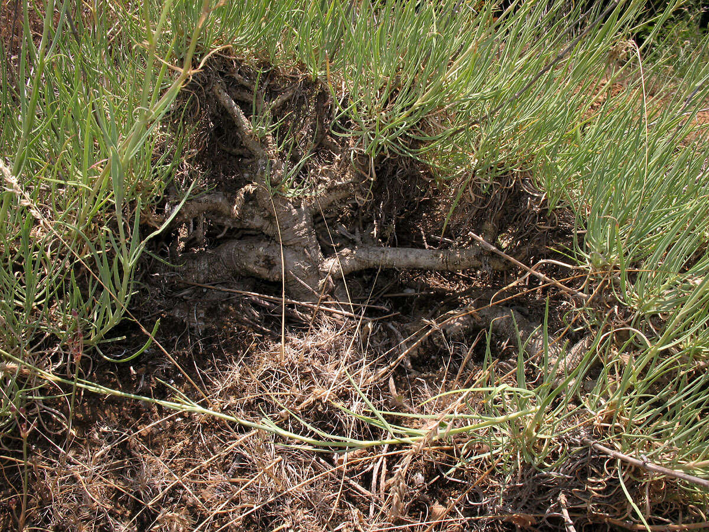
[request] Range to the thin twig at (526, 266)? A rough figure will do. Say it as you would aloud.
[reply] seventy-seven centimetres
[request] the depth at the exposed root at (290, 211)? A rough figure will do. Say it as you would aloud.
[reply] eighty centimetres
